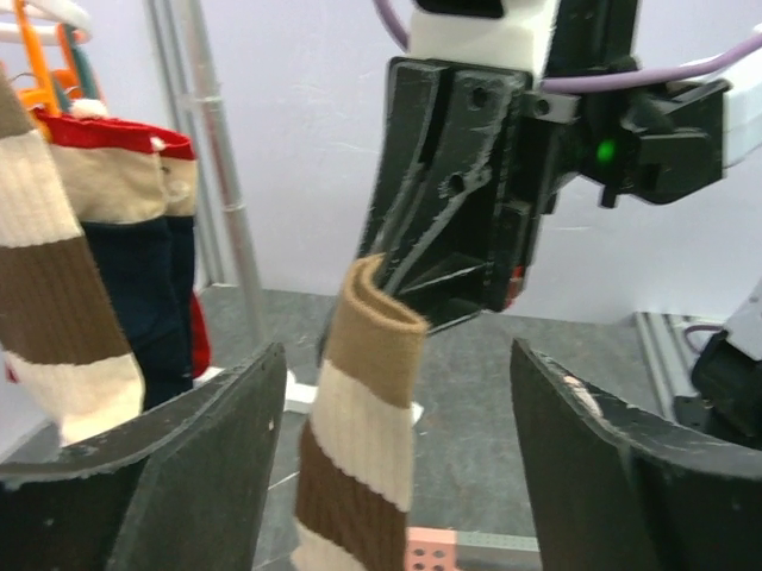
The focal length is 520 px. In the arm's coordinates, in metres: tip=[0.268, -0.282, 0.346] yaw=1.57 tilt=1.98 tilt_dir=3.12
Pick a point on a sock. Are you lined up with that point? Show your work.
Sock: pixel (355, 481)
Going straight down, the gripper lands at: (400, 392)
Gap right in the image: about -0.018 m
Gap up in the image: about 0.001 m
Image right, in the arm's axes = (cos(yaw), sin(yaw)) = (cos(1.57), sin(1.57)) = (0.001, 1.000)
Image up, in the arm's axes = (-sin(yaw), cos(yaw)) = (-1.000, 0.001)
Move = gap right * image right + gap up * image up = -0.018 * (0.001, 1.000) + 0.001 * (-1.000, 0.001) = (-0.001, -0.018) m
New position = tip + move = (0.268, -0.282) + (-0.001, -0.018) = (0.267, -0.300) m
Distance to move = sqrt((-0.001)^2 + (-0.018)^2) = 0.018 m
Lined up (within 0.02 m)? 0.018 < 0.02, so yes
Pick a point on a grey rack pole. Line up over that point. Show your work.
Grey rack pole: pixel (204, 70)
Going straight down, the gripper lands at: (400, 392)
Gap right in the image: about -0.163 m
Gap up in the image: about 0.347 m
Image right, in the arm's axes = (cos(yaw), sin(yaw)) = (cos(1.57), sin(1.57)) = (0.001, 1.000)
Image up, in the arm's axes = (-sin(yaw), cos(yaw)) = (-1.000, 0.001)
Move = gap right * image right + gap up * image up = -0.163 * (0.001, 1.000) + 0.347 * (-1.000, 0.001) = (-0.347, -0.163) m
New position = tip + move = (0.268, -0.282) + (-0.347, -0.163) = (-0.079, -0.445) m
Distance to move = sqrt((-0.347)^2 + (-0.163)^2) = 0.383 m
Lined up already (within 0.02 m)? 0.383 >= 0.02, so no
